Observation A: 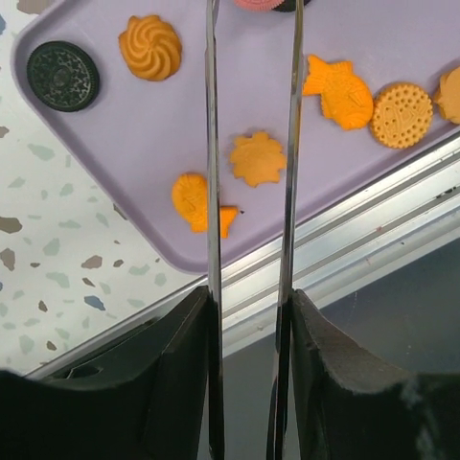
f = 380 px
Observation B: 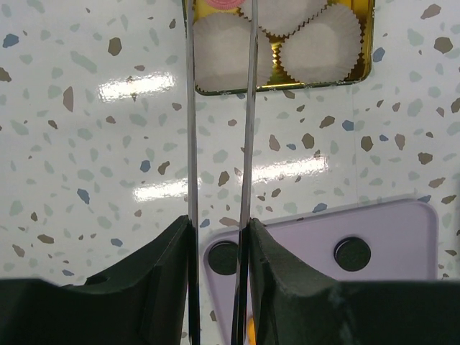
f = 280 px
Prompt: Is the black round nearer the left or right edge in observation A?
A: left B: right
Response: A

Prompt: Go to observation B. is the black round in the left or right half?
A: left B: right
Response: B

